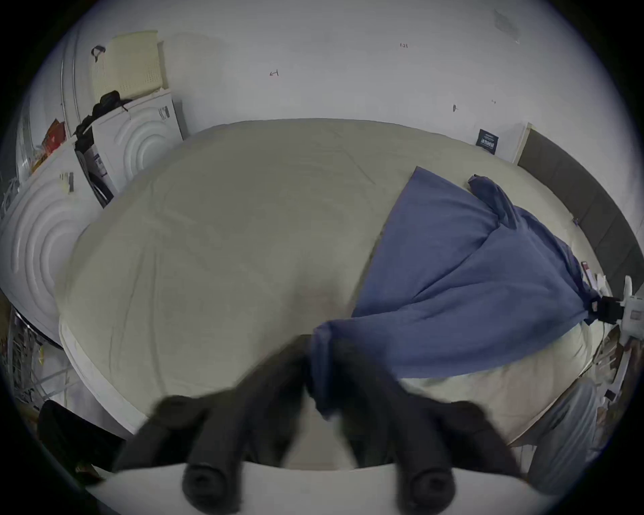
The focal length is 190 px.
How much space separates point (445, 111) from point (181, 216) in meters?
1.254

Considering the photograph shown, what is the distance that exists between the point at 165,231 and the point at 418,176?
49.0 cm

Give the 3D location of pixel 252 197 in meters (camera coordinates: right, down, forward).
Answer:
(-0.118, -0.102, 0.299)

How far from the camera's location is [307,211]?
10.68 inches

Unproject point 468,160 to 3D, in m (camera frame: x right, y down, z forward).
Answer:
(0.531, -0.351, 0.499)

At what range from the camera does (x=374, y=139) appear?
0.521 m

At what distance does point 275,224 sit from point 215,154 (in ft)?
1.403

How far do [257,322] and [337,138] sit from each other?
21.92 inches

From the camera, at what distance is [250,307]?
18.7 centimetres

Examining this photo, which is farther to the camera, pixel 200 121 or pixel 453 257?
pixel 200 121

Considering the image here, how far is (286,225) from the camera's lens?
0.254m

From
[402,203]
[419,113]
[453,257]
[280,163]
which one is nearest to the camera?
[453,257]

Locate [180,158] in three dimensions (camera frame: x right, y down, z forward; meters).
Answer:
(-0.510, -0.358, 0.504)

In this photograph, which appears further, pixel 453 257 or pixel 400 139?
pixel 400 139

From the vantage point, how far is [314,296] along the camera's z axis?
0.637 feet

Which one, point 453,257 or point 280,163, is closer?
point 453,257

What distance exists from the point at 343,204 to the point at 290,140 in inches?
14.49

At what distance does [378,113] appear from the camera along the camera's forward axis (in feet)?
2.595

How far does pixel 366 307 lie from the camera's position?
176 mm

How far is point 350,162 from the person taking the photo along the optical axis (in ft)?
1.242

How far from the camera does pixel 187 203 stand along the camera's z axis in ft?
0.999

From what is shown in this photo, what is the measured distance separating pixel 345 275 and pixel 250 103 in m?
1.115

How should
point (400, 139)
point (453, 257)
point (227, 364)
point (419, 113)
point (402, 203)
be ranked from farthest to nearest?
point (419, 113) → point (400, 139) → point (402, 203) → point (453, 257) → point (227, 364)
